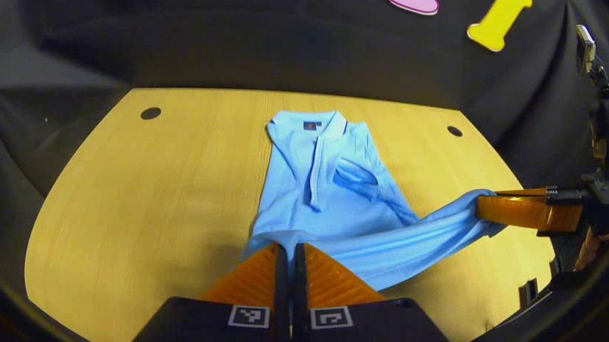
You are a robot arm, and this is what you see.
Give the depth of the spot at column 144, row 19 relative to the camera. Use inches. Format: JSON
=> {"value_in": 11.9}
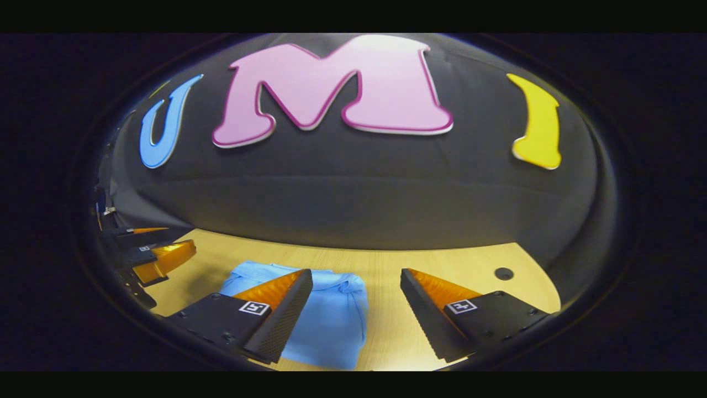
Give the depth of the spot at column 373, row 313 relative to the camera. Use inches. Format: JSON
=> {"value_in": 10.6}
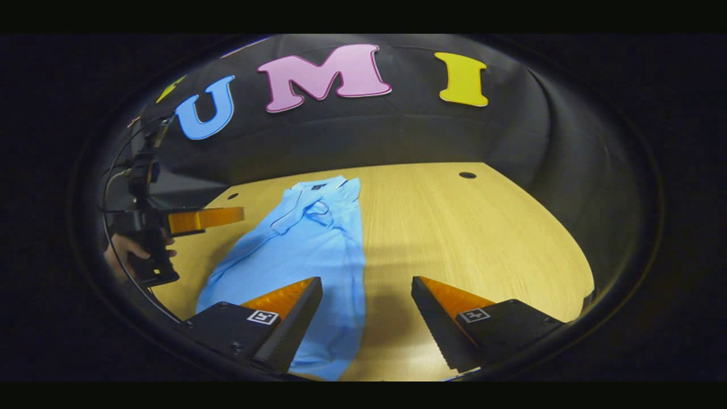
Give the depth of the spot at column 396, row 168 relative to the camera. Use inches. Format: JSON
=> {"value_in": 25.8}
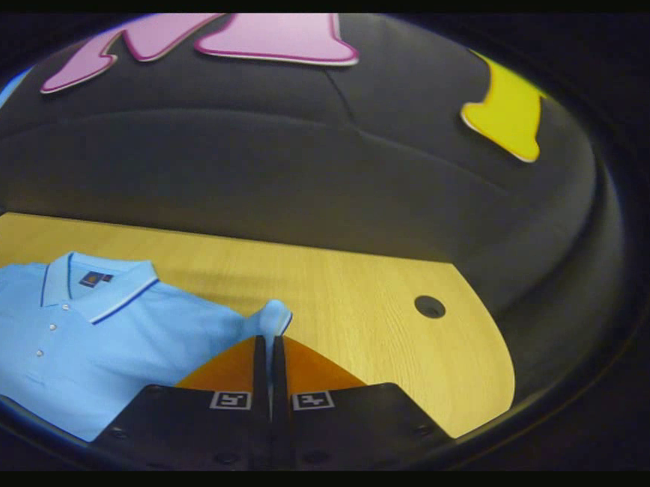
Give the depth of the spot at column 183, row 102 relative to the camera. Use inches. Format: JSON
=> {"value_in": 7.8}
